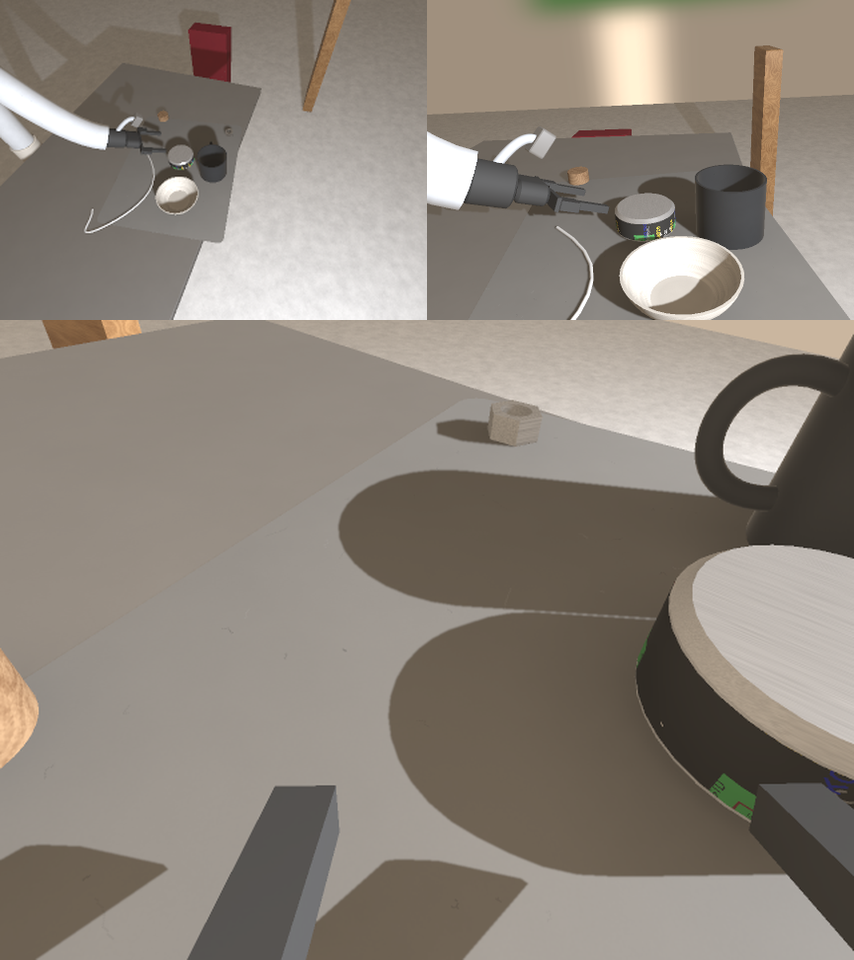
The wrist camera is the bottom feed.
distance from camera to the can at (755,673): 0.11 m
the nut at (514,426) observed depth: 0.27 m
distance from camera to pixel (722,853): 0.12 m
